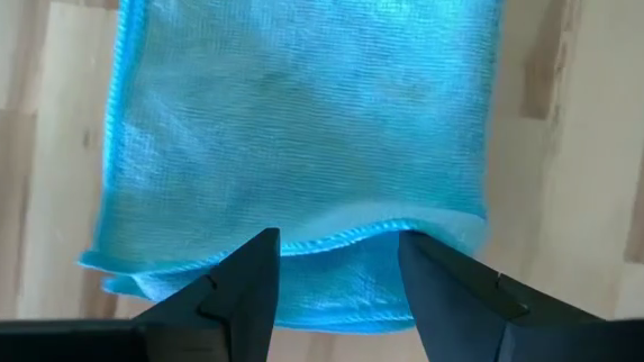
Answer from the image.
**what is distance of the spot at <413, 237> to the camera
Roughly is fine.**
98mm

**Estimate the camera's range to the spot at <519, 182>. Roughly is fine.**
158mm

**how far is the spot at <431, 351> from the spot at <157, 254> in real life
Roughly is fine.**
107mm

